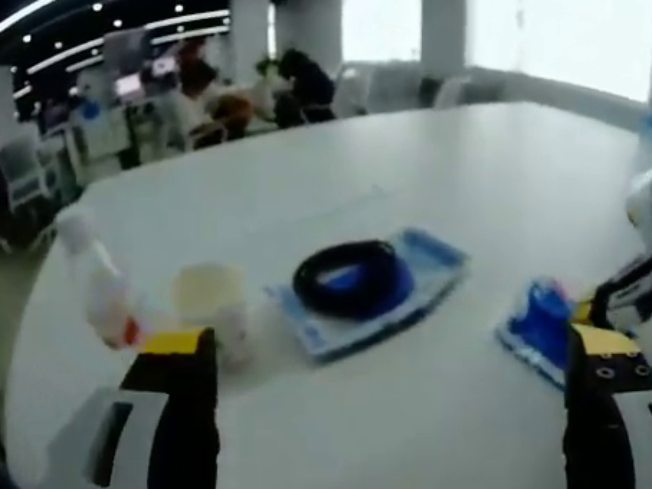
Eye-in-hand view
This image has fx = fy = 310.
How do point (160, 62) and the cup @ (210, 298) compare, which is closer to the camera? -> the cup @ (210, 298)
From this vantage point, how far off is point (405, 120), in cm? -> 101.3 centimeters
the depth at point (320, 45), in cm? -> 422.5 centimeters
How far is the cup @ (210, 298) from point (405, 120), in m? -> 0.994 meters
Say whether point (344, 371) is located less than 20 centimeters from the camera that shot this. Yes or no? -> no
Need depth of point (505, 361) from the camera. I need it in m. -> 0.226 meters
